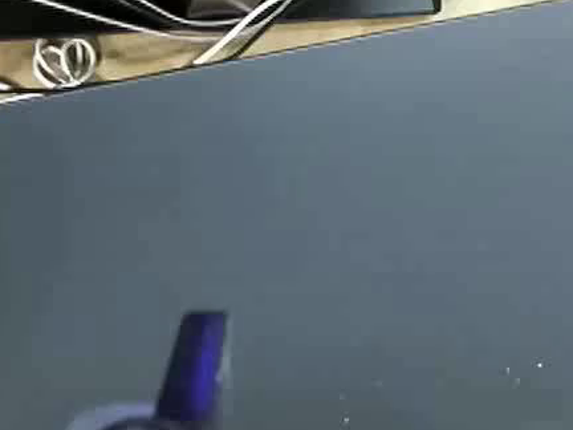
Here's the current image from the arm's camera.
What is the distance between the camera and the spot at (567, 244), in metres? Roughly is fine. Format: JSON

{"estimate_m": 0.58}

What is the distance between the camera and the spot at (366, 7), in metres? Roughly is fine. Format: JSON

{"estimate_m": 1.30}

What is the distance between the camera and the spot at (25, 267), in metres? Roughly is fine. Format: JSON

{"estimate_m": 0.54}

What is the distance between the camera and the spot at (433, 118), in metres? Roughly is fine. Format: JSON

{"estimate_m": 0.57}

